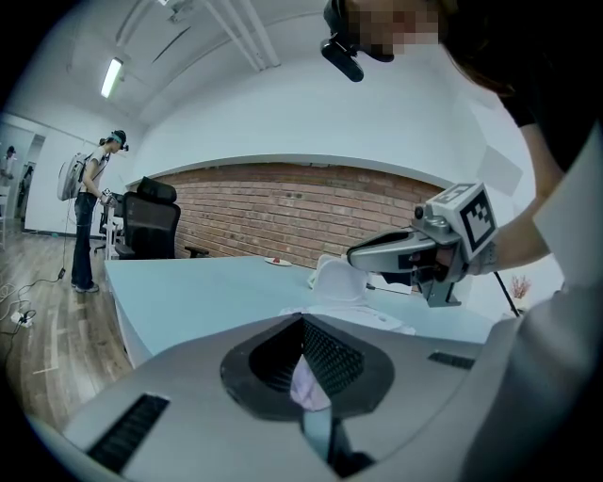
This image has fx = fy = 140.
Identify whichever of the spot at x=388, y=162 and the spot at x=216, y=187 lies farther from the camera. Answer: spot at x=216, y=187
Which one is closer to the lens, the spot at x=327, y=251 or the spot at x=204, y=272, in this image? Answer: spot at x=204, y=272
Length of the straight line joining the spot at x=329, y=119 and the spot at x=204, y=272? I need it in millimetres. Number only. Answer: 1076
